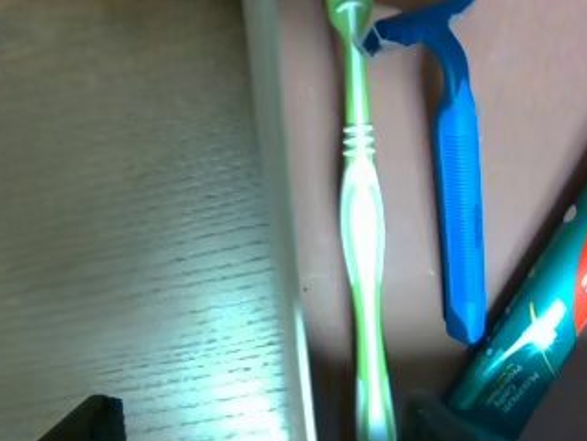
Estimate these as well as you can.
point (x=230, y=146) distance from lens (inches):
8
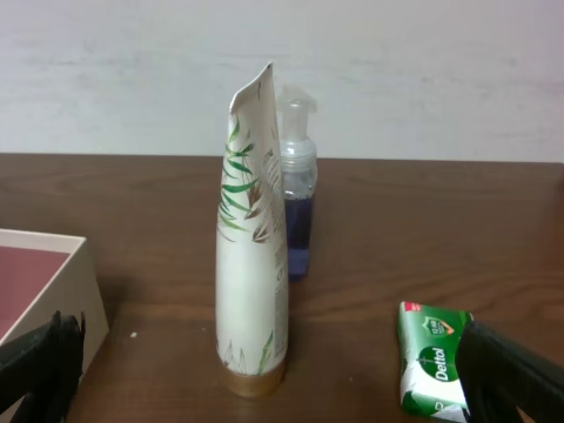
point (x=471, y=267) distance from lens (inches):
16
